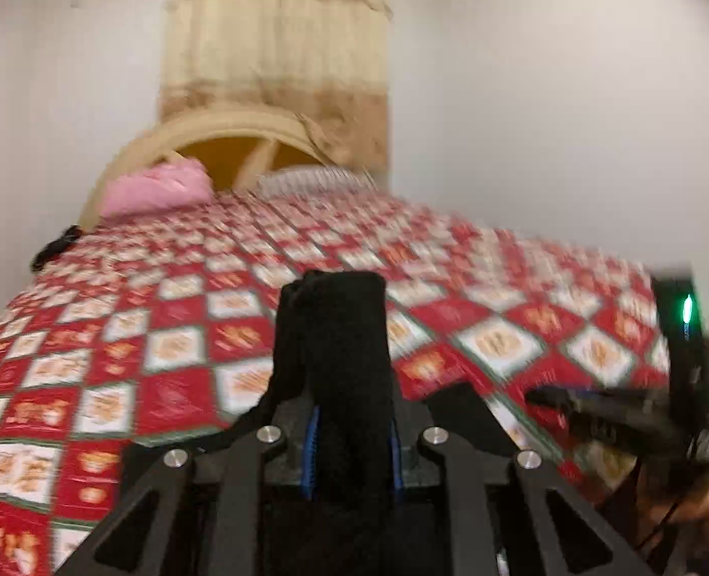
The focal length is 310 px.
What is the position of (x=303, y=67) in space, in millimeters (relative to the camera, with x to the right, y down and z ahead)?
(-328, -1426, 1614)

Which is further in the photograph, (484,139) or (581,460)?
(484,139)

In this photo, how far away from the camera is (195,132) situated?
4.830 ft

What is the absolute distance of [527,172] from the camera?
4.851 feet

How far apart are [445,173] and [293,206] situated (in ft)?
4.262

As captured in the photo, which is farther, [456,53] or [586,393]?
[456,53]

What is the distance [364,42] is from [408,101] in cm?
55.8

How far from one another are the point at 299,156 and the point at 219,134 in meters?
0.525

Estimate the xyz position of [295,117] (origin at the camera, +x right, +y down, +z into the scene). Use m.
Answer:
(-0.364, -1.064, 1.695)

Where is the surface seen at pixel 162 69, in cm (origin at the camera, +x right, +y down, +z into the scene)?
(-113.5, -131.6, 123.2)

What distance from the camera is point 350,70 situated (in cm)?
171.4

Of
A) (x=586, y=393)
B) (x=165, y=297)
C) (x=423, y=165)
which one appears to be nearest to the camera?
(x=586, y=393)

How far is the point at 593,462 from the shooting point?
0.562 ft

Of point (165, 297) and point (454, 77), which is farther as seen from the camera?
point (454, 77)

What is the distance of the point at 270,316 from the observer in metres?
0.445

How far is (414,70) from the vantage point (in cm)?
186.2

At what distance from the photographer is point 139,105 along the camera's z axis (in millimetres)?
1277

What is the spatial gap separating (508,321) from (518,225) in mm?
1548

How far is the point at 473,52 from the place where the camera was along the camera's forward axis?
147.4cm

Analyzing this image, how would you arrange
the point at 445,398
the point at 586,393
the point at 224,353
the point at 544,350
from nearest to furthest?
the point at 586,393 → the point at 445,398 → the point at 544,350 → the point at 224,353

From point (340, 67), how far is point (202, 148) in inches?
40.94

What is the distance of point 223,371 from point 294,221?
0.728 metres

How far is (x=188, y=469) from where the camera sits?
57mm
